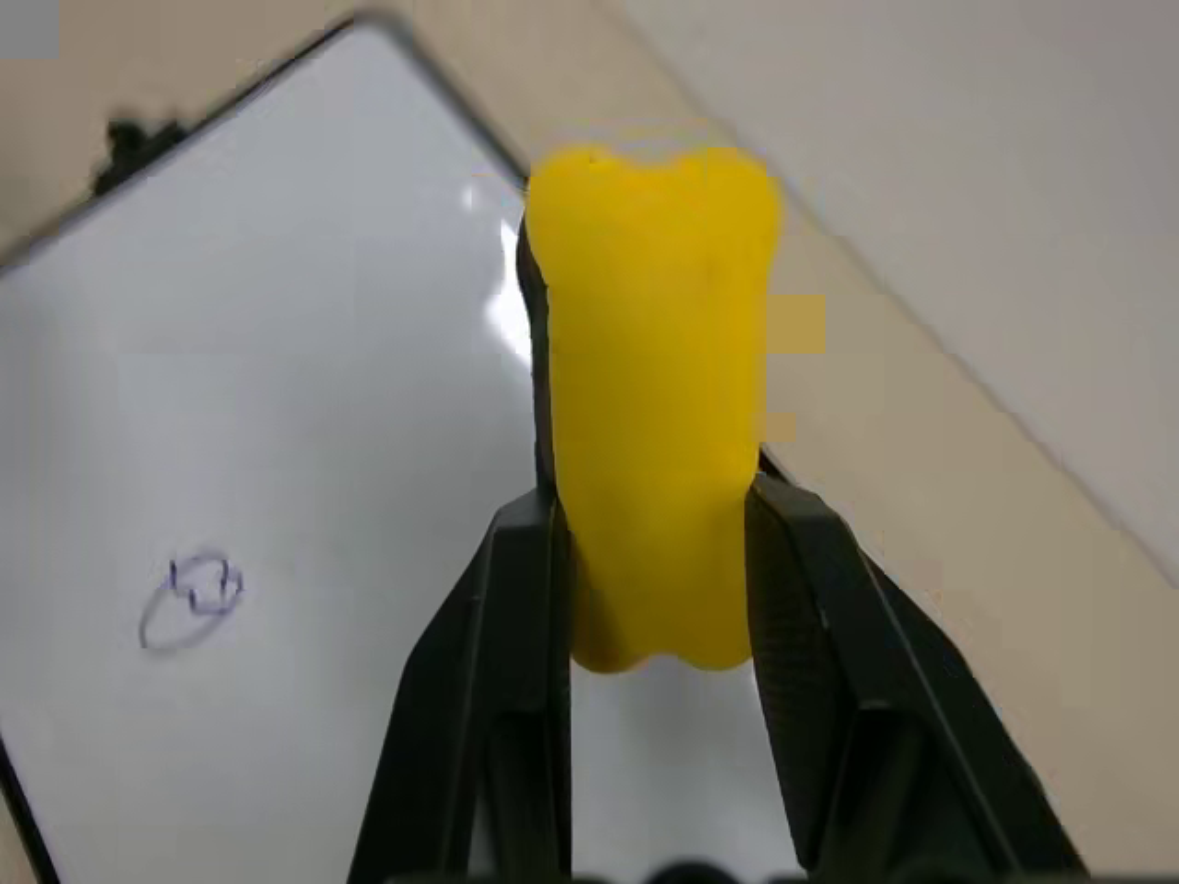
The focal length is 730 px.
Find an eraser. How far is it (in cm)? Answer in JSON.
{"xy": [653, 396], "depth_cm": 9.0}
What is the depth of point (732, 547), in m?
0.093
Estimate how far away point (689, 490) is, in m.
0.091
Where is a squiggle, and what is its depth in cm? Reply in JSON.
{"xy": [194, 599], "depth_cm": 18.5}
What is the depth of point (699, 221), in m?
0.093
